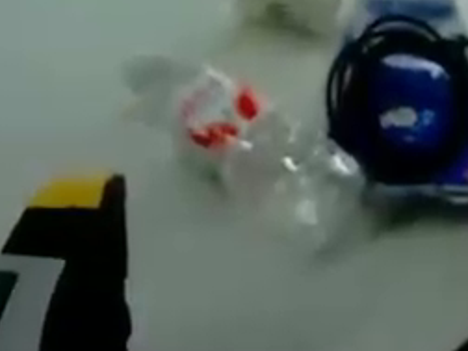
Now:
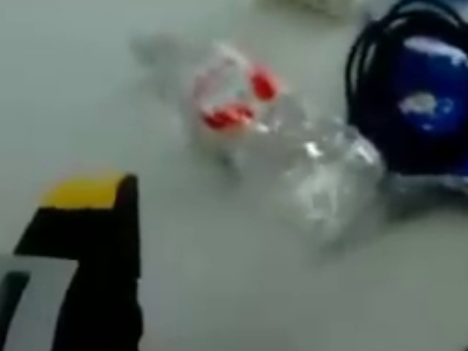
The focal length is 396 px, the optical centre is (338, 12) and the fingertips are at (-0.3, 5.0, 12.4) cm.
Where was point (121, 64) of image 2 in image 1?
[111, 88]
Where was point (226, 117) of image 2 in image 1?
[212, 135]
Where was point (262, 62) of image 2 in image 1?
[247, 81]
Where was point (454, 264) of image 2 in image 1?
[440, 269]
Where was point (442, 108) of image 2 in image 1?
[422, 121]
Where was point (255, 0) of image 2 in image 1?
[239, 22]
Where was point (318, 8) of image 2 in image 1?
[301, 27]
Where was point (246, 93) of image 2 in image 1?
[230, 112]
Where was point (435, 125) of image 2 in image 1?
[416, 137]
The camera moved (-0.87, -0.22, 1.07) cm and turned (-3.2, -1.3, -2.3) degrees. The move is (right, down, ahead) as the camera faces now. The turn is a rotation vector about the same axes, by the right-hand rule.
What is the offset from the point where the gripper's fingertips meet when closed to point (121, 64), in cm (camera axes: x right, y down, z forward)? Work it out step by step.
Same point in image 1: (111, 88)
Lens distortion: too large to triangulate
Depth by eye ≈ 26.0 cm
Right of the camera ≈ -16.1 cm
Down from the camera ≈ 3.8 cm
From the fingertips = (right, down, depth) - fingertips = (-16.1, 3.8, 26.0) - (-0.3, 5.0, 12.4) = (-15.8, -1.2, 13.6) cm
Is that point where the fingertips would close? no
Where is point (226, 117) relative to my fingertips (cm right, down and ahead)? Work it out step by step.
Same point in image 1: (212, 135)
Lens distortion: too large to triangulate
Depth by eye ≈ 18.9 cm
Right of the camera ≈ -5.7 cm
Down from the camera ≈ 5.3 cm
From the fingertips = (right, down, depth) - fingertips = (-5.7, 5.3, 18.9) - (-0.3, 5.0, 12.4) = (-5.4, 0.3, 6.5) cm
Is that point where the fingertips would close? no
